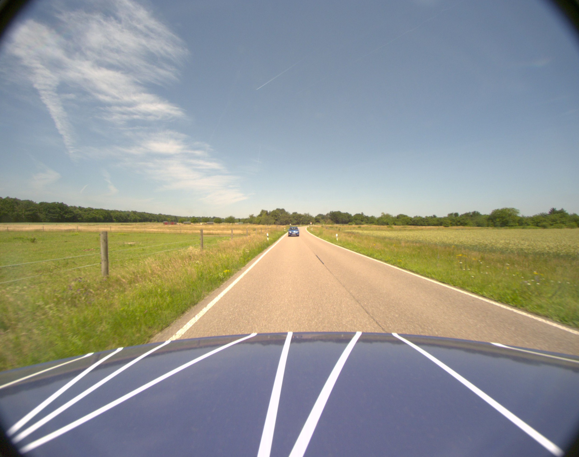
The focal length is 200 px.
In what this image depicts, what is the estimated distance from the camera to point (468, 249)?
12.6 meters

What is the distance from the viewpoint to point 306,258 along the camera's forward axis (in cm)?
1064

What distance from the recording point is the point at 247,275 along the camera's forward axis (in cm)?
734

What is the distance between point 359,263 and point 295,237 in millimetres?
20677

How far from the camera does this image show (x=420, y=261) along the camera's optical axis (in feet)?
30.6

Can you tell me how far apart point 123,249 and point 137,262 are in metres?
5.80

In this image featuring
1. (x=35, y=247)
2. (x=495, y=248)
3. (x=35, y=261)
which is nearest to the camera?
(x=35, y=261)

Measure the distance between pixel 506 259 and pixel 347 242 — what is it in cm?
1058

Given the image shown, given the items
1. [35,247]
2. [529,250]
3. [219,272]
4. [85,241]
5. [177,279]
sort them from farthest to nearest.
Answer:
1. [85,241]
2. [35,247]
3. [529,250]
4. [219,272]
5. [177,279]

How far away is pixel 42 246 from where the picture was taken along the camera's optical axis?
15019 mm

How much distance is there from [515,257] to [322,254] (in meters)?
9.56

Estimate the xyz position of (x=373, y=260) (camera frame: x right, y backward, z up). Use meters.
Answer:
(4.27, -10.52, -1.56)

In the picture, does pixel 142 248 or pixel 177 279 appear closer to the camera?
pixel 177 279

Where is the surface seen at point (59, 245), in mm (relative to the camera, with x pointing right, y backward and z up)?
(-17706, -15613, -1140)

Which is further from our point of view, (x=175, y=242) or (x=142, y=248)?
(x=175, y=242)

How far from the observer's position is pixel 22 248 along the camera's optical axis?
13.7 meters

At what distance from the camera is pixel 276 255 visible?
464 inches

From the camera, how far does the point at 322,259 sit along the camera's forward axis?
10.5 meters

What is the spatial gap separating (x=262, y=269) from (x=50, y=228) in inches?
2004

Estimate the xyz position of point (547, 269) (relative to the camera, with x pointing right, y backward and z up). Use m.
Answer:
(9.66, -7.65, -1.47)

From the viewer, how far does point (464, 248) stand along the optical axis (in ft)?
42.8

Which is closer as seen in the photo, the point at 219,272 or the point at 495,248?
the point at 219,272

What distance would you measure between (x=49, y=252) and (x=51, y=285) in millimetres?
9755
